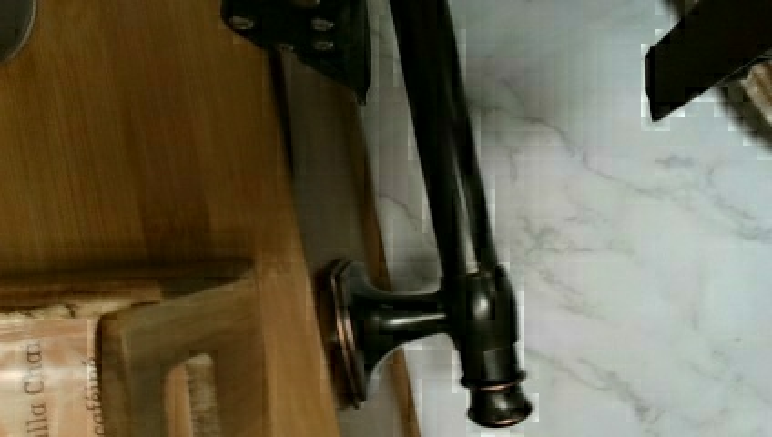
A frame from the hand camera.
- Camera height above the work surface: 29cm.
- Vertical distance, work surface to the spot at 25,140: 13cm.
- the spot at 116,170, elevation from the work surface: 13cm.
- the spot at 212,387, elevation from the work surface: 16cm.
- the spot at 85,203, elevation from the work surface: 13cm.
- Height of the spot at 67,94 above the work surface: 13cm.
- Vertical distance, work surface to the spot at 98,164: 13cm.
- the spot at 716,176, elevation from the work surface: 0cm.
